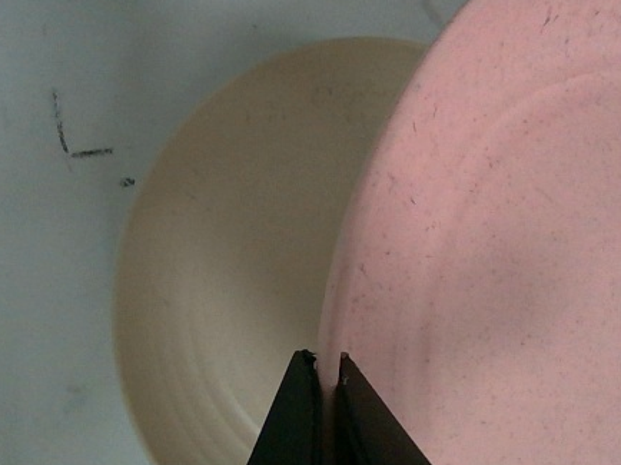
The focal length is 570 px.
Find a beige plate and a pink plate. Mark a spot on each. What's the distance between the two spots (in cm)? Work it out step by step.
Beige plate: at (236, 215), depth ≈ 22.9 cm
Pink plate: at (520, 299), depth ≈ 13.6 cm
Gap across the image ≈ 7.5 cm
Depth gap = 22.9 - 13.6 = 9.3 cm
Straight-line distance = √(gap across the image² + depth gap²) = √(7.5² + 9.3²) = 11.9 cm
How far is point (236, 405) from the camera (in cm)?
21.9
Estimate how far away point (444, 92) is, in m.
0.13
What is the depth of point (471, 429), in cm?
12.9
